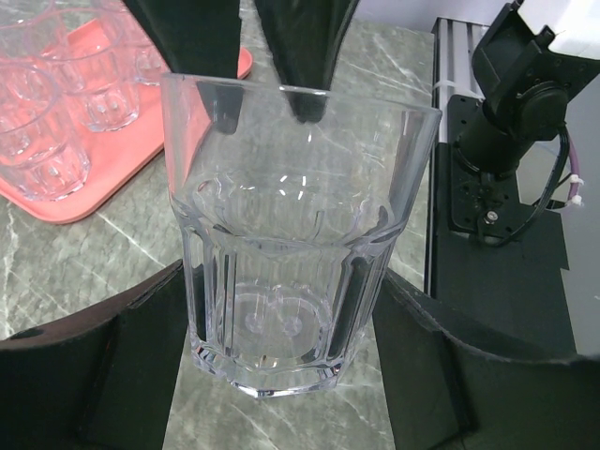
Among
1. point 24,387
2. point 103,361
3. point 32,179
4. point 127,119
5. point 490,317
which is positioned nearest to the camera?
point 24,387

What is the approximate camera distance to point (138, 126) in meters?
0.392

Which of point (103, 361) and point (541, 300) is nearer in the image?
point (103, 361)

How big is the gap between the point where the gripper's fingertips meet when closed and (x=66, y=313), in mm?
228

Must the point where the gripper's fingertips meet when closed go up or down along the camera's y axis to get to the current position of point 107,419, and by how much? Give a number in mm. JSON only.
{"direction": "down", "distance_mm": 25}

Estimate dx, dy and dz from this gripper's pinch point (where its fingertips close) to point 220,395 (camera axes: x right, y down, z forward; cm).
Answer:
(-5.0, 10.3, 11.3)

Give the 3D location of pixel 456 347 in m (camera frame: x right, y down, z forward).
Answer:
(0.030, 0.023, 0.070)

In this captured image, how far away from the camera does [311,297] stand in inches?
4.03

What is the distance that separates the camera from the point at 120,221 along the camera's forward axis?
0.332 metres

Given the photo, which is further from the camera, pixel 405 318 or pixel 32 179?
pixel 32 179

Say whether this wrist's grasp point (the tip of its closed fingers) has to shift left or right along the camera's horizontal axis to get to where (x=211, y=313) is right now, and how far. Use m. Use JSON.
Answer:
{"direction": "left", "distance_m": 0.020}

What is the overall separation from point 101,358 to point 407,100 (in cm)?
45.2

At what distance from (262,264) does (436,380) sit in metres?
0.049

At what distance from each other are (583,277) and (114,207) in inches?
17.21

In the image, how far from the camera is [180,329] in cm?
12.9

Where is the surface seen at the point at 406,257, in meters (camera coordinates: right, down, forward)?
(0.098, 0.027, 0.334)

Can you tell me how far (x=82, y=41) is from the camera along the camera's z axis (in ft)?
1.509

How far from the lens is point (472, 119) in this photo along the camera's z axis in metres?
0.365

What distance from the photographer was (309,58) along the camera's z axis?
0.121m

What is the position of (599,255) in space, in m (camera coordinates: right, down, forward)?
(0.288, 0.027, 0.348)

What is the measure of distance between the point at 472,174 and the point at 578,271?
13.1cm

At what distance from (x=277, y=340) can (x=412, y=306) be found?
0.040 m

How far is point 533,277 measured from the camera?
12.90 inches

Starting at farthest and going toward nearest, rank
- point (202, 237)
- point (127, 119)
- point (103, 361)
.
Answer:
1. point (127, 119)
2. point (202, 237)
3. point (103, 361)

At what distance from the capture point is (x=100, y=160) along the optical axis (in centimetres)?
36.3

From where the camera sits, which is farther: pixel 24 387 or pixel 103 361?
pixel 103 361

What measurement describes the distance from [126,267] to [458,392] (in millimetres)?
298
